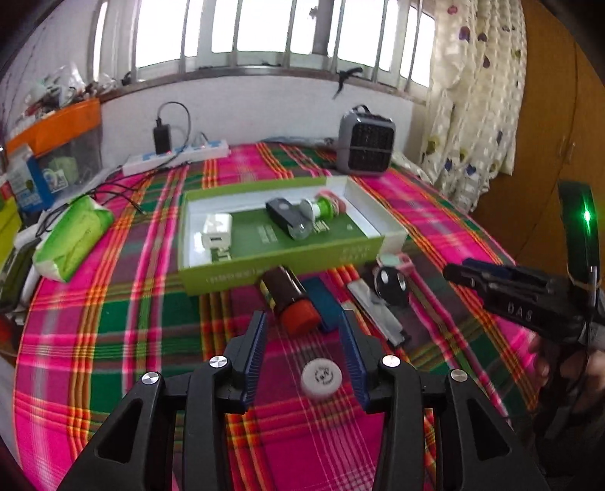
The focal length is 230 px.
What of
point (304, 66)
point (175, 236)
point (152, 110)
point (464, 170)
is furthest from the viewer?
point (464, 170)

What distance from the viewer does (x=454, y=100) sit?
18.48 inches

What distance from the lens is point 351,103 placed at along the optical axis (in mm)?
568

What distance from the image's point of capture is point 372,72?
522 millimetres

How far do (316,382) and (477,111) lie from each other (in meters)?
0.947

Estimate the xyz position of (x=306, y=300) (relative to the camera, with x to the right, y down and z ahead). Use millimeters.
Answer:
(3, 33, 176)

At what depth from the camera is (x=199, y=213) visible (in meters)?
0.288

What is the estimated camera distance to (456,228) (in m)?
0.339

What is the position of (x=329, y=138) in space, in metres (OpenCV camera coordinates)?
(0.070, -0.300, 0.530)

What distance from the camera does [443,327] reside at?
0.632 feet

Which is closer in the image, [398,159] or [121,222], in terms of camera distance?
[121,222]

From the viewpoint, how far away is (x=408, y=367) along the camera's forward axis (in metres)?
0.071

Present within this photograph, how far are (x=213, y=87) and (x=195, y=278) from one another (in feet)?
1.766

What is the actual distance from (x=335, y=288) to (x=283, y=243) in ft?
0.262

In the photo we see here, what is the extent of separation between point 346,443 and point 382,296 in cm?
12.8

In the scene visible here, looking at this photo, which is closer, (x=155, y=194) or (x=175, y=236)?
(x=175, y=236)

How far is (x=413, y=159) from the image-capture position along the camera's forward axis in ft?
2.458

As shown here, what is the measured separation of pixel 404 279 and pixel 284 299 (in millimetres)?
123

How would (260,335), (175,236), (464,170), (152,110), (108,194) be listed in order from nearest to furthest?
(260,335) → (175,236) → (108,194) → (152,110) → (464,170)

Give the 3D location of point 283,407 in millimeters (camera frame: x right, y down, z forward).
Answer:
(-12, 103, 135)

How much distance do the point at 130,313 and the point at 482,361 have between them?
34.1 centimetres

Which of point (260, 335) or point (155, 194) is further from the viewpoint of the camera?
point (155, 194)

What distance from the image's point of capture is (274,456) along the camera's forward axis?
0.107 m
